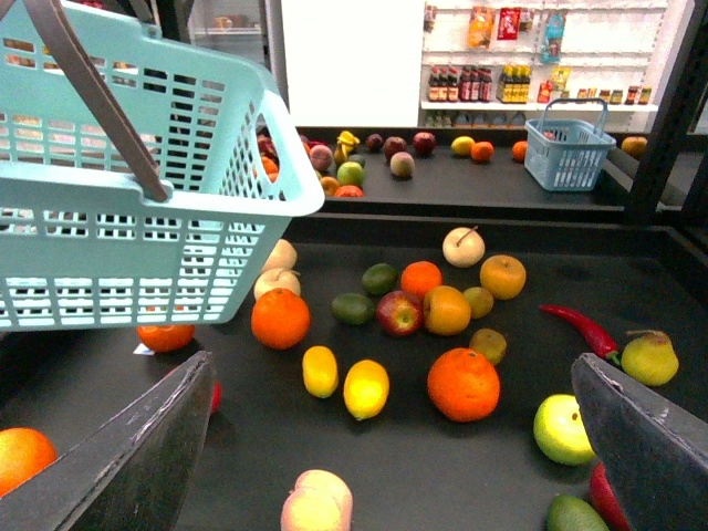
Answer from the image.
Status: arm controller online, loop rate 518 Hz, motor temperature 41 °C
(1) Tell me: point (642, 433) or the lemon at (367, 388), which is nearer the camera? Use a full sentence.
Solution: For point (642, 433) versus the lemon at (367, 388), closer to the camera is point (642, 433).
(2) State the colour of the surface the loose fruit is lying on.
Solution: dark grey or black
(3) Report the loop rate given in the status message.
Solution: 518 Hz
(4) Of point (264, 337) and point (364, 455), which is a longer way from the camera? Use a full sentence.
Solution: For point (264, 337) versus point (364, 455), the deeper object is point (264, 337).
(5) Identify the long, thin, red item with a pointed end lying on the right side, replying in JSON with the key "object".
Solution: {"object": "chili pepper"}
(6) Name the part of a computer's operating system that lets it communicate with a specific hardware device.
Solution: device driver
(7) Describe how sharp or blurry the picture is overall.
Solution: mostly sharp and clear
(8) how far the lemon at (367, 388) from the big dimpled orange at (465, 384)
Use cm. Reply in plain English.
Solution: Straight-line distance, the lemon at (367, 388) to the big dimpled orange at (465, 384): 13.2 cm.
